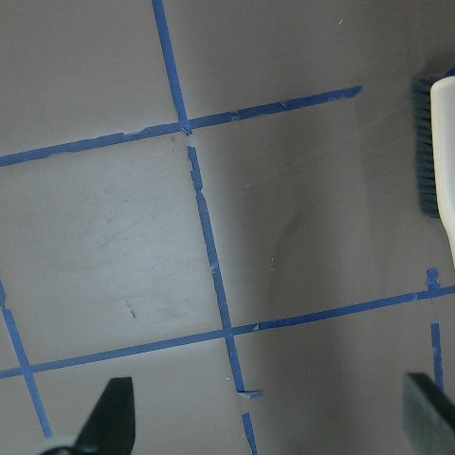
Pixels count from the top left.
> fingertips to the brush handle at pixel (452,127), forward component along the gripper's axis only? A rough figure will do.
27 cm more.
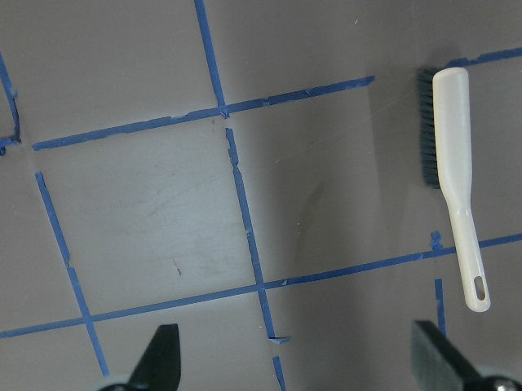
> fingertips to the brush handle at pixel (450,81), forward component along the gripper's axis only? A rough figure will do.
26 cm more.
